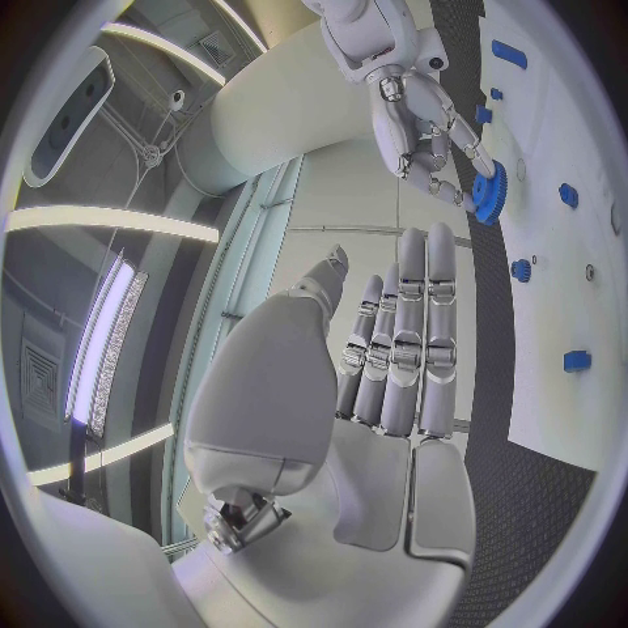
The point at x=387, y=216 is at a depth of 99.2 centimeters.
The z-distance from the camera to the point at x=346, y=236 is 108.9 centimeters.
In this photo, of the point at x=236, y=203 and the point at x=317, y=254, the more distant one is the point at x=236, y=203.
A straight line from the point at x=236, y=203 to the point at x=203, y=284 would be 68.9 centimeters long.
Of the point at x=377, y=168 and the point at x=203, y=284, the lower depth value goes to the point at x=377, y=168.
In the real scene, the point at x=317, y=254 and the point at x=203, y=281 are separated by 102.2 centimeters, point to point.
